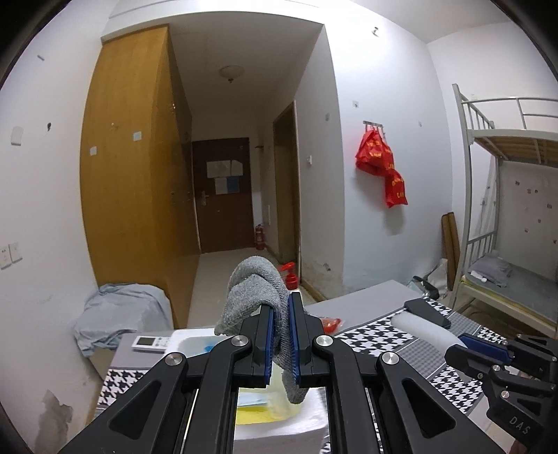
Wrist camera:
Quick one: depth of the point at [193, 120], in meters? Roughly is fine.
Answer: Close to 3.21 m.
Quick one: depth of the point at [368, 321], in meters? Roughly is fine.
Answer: Close to 0.52 m.
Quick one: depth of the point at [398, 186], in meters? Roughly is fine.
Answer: Close to 1.44 m.
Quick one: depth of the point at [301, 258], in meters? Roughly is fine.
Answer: Close to 2.38 m.
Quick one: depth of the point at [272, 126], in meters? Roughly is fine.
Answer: Close to 2.70 m.
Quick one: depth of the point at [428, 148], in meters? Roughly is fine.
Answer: Close to 1.60 m.
